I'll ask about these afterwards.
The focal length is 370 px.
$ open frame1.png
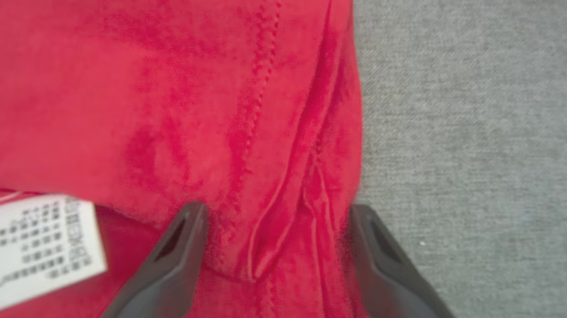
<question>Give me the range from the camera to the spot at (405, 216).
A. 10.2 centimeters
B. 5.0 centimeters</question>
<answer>A.</answer>
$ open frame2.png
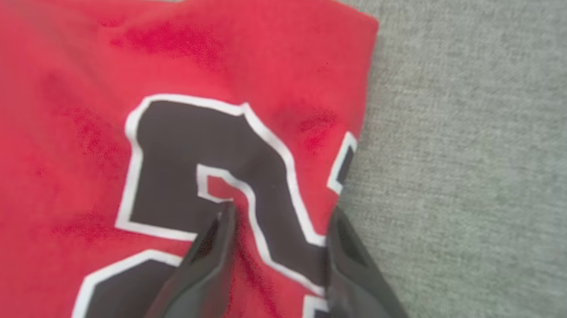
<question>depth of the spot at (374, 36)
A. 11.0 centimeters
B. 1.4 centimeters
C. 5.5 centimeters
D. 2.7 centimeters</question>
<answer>A.</answer>
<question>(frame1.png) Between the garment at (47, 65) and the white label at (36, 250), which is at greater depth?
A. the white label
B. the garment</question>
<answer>B.</answer>
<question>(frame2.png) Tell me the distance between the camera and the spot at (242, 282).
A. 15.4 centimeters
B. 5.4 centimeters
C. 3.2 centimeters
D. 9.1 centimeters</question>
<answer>D.</answer>
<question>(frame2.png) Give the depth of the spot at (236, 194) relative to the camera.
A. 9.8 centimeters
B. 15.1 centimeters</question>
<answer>A.</answer>
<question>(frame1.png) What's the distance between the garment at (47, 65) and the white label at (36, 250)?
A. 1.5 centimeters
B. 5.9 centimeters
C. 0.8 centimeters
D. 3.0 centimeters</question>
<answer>B.</answer>
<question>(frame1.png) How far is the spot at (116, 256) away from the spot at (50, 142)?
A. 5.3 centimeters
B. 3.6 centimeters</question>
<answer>B.</answer>
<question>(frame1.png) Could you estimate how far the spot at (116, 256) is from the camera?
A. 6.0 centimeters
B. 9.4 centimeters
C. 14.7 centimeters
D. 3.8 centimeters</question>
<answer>B.</answer>
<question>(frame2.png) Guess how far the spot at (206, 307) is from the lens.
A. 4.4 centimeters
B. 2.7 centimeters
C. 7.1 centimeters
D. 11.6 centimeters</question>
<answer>C.</answer>
